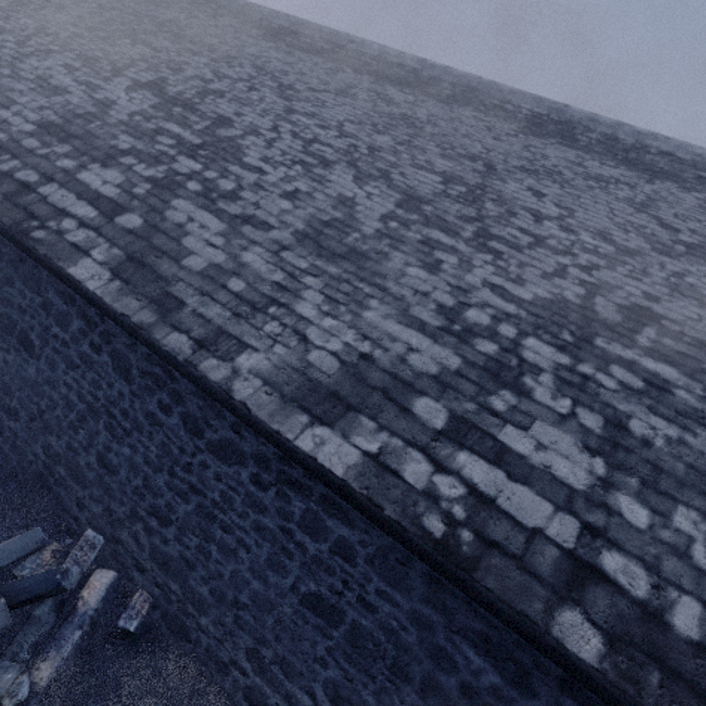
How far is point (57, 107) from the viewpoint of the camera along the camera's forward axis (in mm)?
7608

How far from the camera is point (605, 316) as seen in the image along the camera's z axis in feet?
18.8

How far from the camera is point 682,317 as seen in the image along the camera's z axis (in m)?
5.88

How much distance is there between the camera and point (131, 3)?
37.9 ft

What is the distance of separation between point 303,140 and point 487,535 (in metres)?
6.70

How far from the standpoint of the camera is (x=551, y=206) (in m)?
7.36

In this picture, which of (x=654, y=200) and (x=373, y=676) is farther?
(x=654, y=200)

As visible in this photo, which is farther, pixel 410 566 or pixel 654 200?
pixel 654 200

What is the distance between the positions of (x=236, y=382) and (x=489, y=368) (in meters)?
2.56

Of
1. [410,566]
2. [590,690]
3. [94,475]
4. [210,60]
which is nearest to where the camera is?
[590,690]

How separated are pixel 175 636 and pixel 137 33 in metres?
11.8

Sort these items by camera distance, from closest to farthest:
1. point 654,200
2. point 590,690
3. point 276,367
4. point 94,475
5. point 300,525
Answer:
point 590,690
point 300,525
point 276,367
point 94,475
point 654,200

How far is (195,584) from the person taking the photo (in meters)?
4.83

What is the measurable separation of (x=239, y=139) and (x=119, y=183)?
7.18ft

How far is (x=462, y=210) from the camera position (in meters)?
7.01

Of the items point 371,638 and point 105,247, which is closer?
point 371,638

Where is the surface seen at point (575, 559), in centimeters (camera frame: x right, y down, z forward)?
(171, 158, 387)

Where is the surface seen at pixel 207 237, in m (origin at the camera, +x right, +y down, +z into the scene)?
(-1.85, -1.47, 5.89)

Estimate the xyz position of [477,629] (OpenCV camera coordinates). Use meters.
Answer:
(0.95, 2.13, 3.86)

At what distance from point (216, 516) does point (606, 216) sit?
685 centimetres

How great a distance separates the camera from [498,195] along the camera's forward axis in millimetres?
7414

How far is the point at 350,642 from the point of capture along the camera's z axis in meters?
4.24

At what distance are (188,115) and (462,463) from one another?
7.37m
